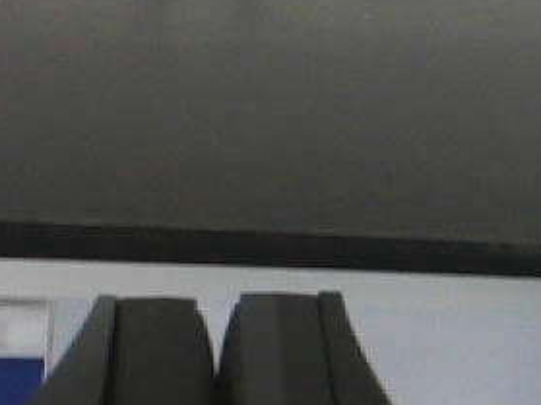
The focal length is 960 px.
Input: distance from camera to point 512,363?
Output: Judging by eye, point 512,363 is 1124 mm from the camera.
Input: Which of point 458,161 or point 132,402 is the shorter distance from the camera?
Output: Comparing how far point 458,161 and point 132,402 are from the camera, the nearer is point 132,402.
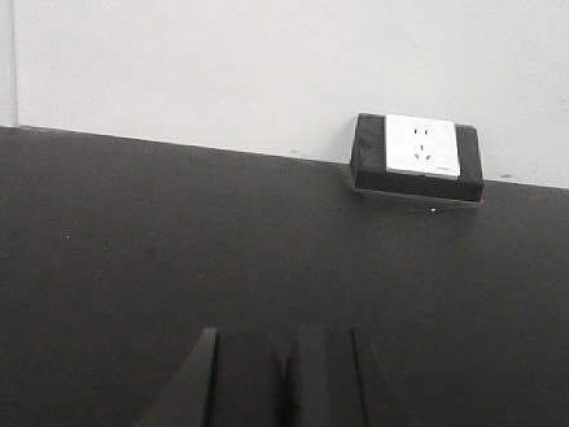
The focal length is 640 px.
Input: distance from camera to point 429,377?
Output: Judging by eye, point 429,377 is 428 mm from the camera.
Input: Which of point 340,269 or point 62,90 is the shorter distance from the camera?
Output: Comparing how far point 340,269 and point 62,90 are from the camera, the nearer is point 340,269.
